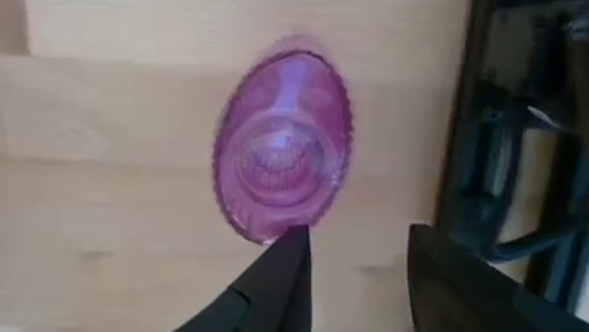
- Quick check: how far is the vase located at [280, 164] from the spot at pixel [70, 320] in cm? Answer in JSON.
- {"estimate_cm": 17.8}
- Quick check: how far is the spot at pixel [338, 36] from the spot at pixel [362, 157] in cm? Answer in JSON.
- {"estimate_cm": 5.7}
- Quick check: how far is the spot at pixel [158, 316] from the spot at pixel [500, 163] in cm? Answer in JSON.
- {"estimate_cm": 19.0}
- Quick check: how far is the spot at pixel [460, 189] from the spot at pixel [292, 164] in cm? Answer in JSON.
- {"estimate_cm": 9.9}
